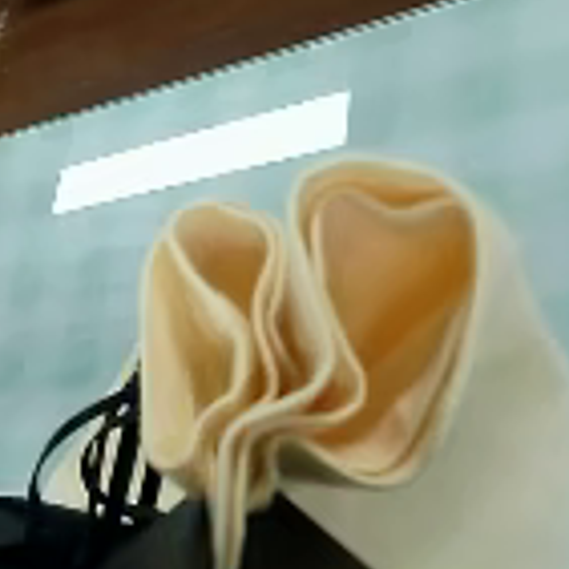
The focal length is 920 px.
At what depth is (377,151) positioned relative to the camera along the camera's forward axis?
2.035ft

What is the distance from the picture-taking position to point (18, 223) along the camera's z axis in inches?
31.43

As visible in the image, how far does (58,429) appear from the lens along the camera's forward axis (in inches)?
26.18

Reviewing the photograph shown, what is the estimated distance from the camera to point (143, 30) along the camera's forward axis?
6.350 feet

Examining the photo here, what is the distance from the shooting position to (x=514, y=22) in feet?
1.974

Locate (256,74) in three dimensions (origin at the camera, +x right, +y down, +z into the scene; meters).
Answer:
(-0.022, -0.158, 0.706)

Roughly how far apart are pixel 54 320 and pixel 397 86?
12.65 inches

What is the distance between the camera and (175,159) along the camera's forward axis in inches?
28.41

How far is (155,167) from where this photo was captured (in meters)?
0.730

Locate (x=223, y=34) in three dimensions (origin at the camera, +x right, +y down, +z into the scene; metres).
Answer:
(-0.117, -0.481, 1.799)

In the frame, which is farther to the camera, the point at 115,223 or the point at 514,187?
the point at 115,223

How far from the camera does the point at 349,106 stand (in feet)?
2.124

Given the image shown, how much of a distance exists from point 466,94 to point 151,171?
0.257 meters

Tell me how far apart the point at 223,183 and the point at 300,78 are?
9.4cm

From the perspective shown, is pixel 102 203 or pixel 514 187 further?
pixel 102 203

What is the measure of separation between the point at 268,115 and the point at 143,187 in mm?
120

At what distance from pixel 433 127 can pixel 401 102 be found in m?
0.033

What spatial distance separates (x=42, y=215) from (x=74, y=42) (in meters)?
1.378

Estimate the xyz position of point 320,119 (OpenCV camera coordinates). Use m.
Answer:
(0.025, -0.116, 0.658)

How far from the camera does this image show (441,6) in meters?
0.638

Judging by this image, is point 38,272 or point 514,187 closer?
point 514,187
